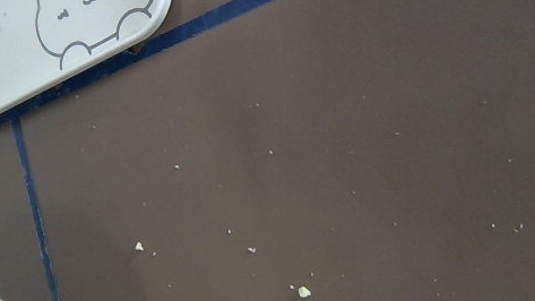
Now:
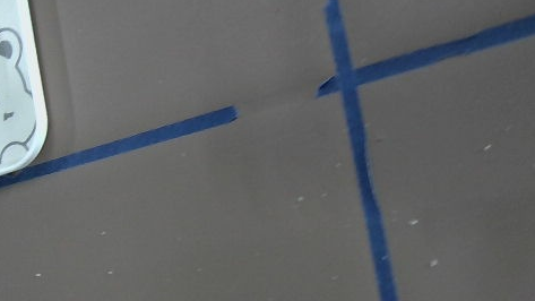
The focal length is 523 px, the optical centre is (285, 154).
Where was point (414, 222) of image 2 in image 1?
out of view
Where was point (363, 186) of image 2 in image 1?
out of view
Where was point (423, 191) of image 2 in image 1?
out of view
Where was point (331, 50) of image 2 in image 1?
out of view
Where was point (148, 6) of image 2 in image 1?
out of view
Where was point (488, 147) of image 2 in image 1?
out of view
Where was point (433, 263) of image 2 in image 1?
out of view
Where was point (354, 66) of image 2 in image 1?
out of view
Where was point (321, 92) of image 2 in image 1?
out of view
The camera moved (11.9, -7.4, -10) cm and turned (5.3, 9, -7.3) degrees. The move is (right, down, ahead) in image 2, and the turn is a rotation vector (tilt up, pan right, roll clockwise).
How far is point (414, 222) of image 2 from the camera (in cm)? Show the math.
Match in image 1: out of view, so can't triangulate
Depth ≈ 29.8 cm
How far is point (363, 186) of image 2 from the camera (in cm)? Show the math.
Match in image 1: out of view, so can't triangulate
Depth ≈ 30.9 cm
